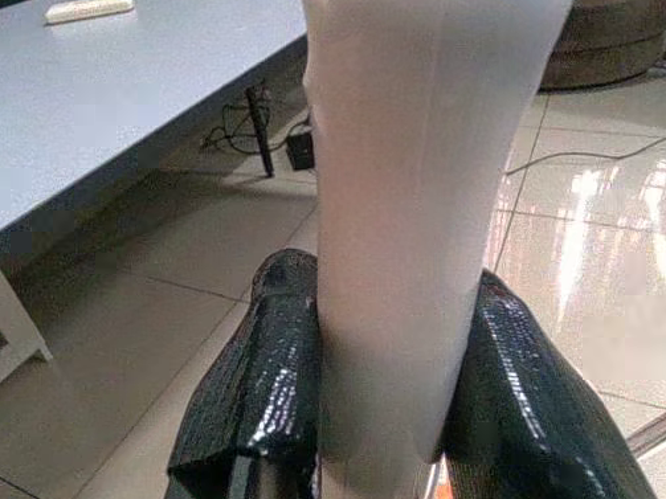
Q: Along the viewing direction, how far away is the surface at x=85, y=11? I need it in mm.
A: 741 mm
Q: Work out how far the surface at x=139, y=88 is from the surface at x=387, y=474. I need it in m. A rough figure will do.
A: 0.46 m
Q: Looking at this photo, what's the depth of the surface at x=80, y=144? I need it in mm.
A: 384 mm
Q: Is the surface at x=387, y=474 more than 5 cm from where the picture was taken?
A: yes
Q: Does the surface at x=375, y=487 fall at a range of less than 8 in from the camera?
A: yes
